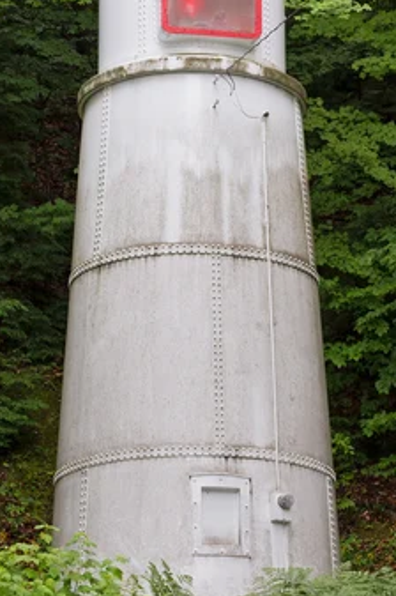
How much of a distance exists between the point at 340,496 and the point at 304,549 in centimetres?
454

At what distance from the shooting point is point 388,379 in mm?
17922

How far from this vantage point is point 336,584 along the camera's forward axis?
36.1ft

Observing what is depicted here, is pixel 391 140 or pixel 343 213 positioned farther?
pixel 343 213

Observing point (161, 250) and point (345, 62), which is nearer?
point (161, 250)

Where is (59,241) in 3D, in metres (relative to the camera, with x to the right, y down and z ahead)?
(-1.85, -0.75, 20.51)

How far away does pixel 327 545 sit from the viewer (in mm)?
13900

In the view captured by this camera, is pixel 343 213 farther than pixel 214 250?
Yes

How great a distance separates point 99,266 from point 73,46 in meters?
8.36

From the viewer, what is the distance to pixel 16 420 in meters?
17.2

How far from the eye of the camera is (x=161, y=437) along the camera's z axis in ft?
43.9

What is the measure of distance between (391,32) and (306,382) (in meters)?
7.12

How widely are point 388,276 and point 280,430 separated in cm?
523

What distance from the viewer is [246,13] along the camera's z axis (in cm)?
1464

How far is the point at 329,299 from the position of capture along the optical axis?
19.2m

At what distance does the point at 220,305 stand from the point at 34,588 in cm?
481

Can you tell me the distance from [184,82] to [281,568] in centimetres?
456

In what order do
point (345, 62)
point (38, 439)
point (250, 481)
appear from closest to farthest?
point (250, 481) → point (38, 439) → point (345, 62)

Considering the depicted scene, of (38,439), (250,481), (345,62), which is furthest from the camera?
(345,62)

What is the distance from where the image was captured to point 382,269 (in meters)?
18.7

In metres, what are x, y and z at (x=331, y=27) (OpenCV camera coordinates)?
(1.69, -3.42, 19.36)

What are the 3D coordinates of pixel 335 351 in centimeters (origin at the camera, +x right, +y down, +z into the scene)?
(161, 62, 1813)

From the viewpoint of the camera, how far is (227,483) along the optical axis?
43.2 ft
